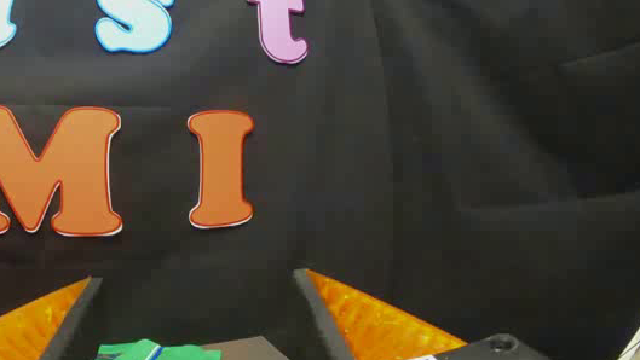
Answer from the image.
Along the viewing direction, how far away is pixel (4, 250)? Round it.
Answer: Its depth is about 21 inches.
Give the depth of pixel (306, 65) relative to the camera. Round it.
Answer: Looks like 41 inches.
Which one is less deep in the scene, pixel (74, 256) or pixel (237, 168)?
Answer: Pixel (74, 256) is closest.
How far away from the viewer does pixel (350, 121) sit? Round it.
Answer: Somewhere near 45 inches.
Distance of pixel (42, 135) from the lens? Round it.
Answer: Depth: 23 inches.
What's the depth of pixel (306, 50) in this frame? Round it.
Answer: Approximately 41 inches.
